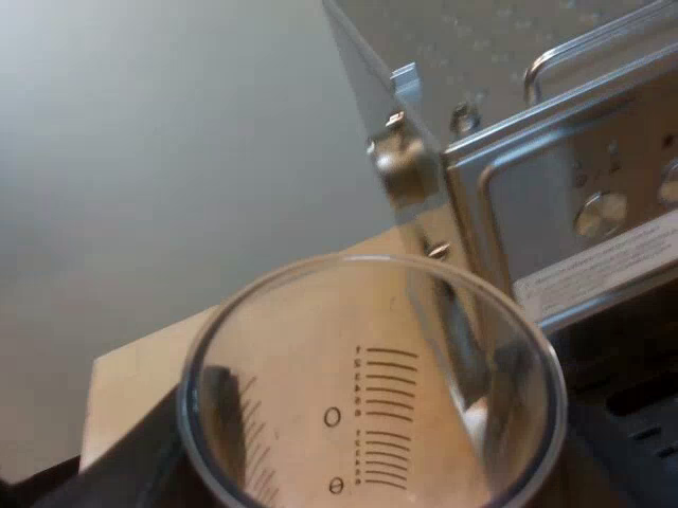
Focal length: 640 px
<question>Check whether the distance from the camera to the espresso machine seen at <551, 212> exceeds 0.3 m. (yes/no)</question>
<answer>no</answer>
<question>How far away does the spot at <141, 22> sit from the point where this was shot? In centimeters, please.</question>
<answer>96.7 cm</answer>
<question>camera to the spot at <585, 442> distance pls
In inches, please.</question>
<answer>3.4 in</answer>
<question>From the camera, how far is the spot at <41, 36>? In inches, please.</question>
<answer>37.1 in</answer>
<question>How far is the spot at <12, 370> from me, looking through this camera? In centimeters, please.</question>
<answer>124.5 cm</answer>
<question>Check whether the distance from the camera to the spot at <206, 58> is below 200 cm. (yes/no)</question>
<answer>yes</answer>
